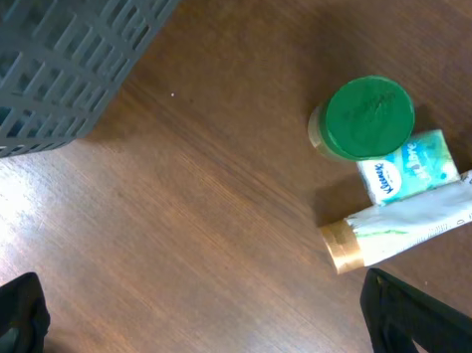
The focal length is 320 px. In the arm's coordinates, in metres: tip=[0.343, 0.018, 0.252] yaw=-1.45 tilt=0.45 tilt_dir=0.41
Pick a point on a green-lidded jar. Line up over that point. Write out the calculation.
Green-lidded jar: pixel (359, 124)
Where the gripper would land: (237, 201)
Offset right in the picture ≈ 0.098 m
Offset up in the picture ≈ 0.071 m
Picture right, in the arm's axes = (cos(yaw), sin(yaw)) = (cos(-1.45), sin(-1.45)) = (0.121, -0.993)
Picture up, in the arm's axes = (-sin(yaw), cos(yaw)) = (0.993, 0.121)
Move = offset right × picture right + offset up × picture up = 0.098 × (0.121, -0.993) + 0.071 × (0.993, 0.121) = (0.082, -0.089) m
Goal = tip + move = (0.343, 0.018) + (0.082, -0.089) = (0.425, -0.071) m
Distance to move = √(0.082² + (-0.089)²) = 0.121 m
Already lined up (within 0.02 m)? 0.121 ≥ 0.02, so no
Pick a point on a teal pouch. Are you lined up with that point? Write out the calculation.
Teal pouch: pixel (415, 169)
Where the gripper would land: (237, 201)
Offset right in the picture ≈ 0.166 m
Offset up in the picture ≈ 0.037 m
Picture right, in the arm's axes = (cos(yaw), sin(yaw)) = (cos(-1.45), sin(-1.45)) = (0.121, -0.993)
Picture up, in the arm's axes = (-sin(yaw), cos(yaw)) = (0.993, 0.121)
Move = offset right × picture right + offset up × picture up = 0.166 × (0.121, -0.993) + 0.037 × (0.993, 0.121) = (0.057, -0.160) m
Goal = tip + move = (0.343, 0.018) + (0.057, -0.160) = (0.400, -0.142) m
Distance to move = √(0.057² + (-0.160)²) = 0.170 m
Lined up (within 0.02 m)? 0.170 ≥ 0.02, so no
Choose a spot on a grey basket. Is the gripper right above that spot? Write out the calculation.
Grey basket: pixel (8, 64)
Where the gripper would land: (237, 201)
Offset right in the picture ≈ -0.126 m
Offset up in the picture ≈ 0.095 m
Picture right, in the arm's axes = (cos(yaw), sin(yaw)) = (cos(-1.45), sin(-1.45)) = (0.121, -0.993)
Picture up, in the arm's axes = (-sin(yaw), cos(yaw)) = (0.993, 0.121)
Move = offset right × picture right + offset up × picture up = -0.126 × (0.121, -0.993) + 0.095 × (0.993, 0.121) = (0.079, 0.137) m
Goal = tip + move = (0.343, 0.018) + (0.079, 0.137) = (0.422, 0.155) m
Distance to move = √(0.079² + 0.137²) = 0.158 m
Lined up (within 0.02 m)? 0.158 ≥ 0.02, so no
